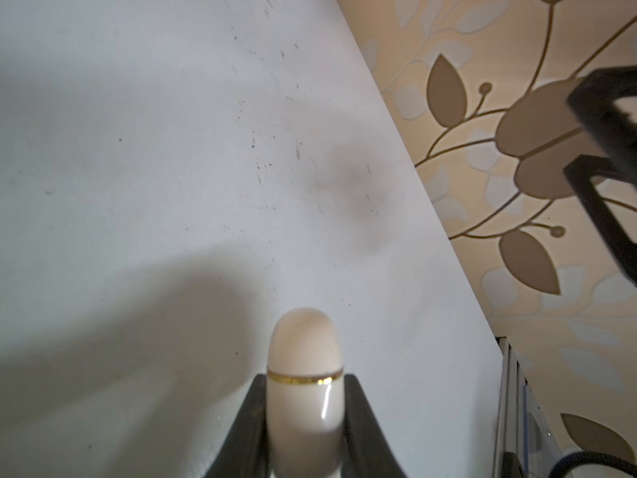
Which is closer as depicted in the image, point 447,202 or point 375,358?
point 375,358

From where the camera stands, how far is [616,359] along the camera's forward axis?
0.408 metres

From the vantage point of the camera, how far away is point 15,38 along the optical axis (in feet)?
0.335

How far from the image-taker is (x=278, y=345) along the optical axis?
0.075 m

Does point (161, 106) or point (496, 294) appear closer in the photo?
point (161, 106)

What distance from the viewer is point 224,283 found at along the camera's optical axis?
13.2 centimetres

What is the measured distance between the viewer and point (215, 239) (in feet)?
0.447

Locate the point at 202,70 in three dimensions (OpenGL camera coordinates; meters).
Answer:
(-0.077, 0.103, -0.171)

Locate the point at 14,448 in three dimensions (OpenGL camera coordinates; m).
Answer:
(-0.085, -0.055, -0.070)

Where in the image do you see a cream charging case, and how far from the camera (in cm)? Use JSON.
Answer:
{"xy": [303, 355], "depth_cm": 7.1}

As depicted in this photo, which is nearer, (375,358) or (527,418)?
(375,358)

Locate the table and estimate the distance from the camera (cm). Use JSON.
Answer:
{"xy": [132, 165], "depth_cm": 11.8}

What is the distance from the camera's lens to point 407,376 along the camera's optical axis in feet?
0.721

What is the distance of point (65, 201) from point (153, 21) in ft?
0.410

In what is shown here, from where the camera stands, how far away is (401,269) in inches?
11.00

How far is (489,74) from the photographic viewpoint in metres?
0.424

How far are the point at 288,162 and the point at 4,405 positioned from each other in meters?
0.177

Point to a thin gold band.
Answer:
[303,379]

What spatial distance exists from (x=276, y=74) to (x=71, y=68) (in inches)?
6.20

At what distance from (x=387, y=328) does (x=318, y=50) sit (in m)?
0.307
